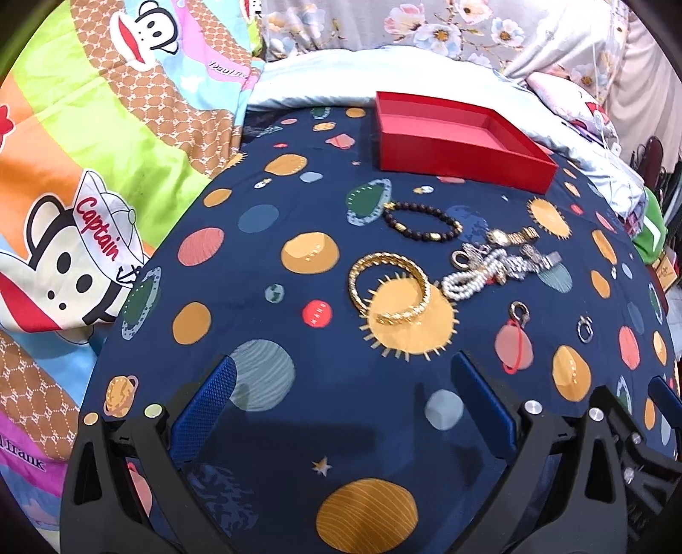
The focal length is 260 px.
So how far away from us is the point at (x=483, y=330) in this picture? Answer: 165 millimeters
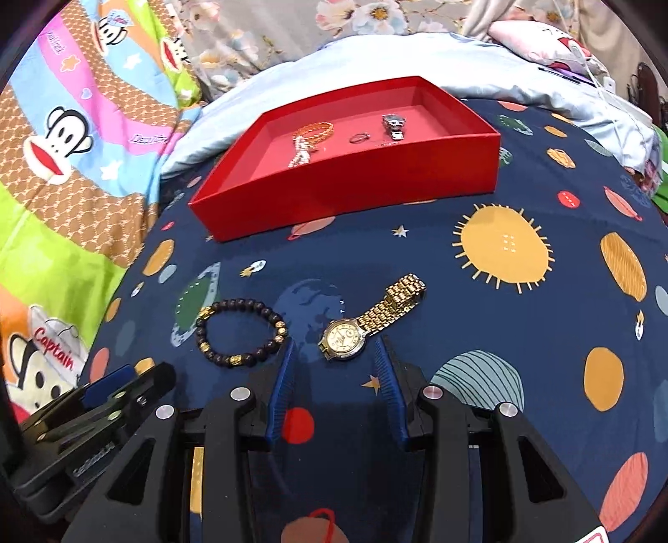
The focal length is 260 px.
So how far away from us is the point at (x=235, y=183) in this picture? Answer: 249 millimeters
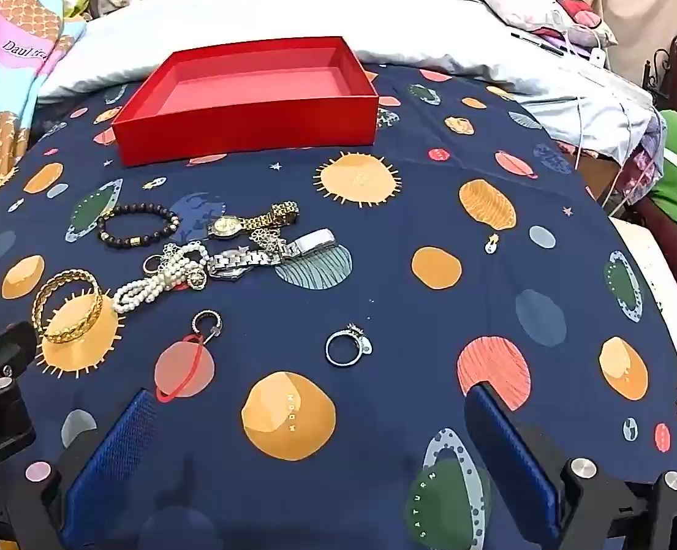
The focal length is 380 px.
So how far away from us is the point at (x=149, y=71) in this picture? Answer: 452 millimeters
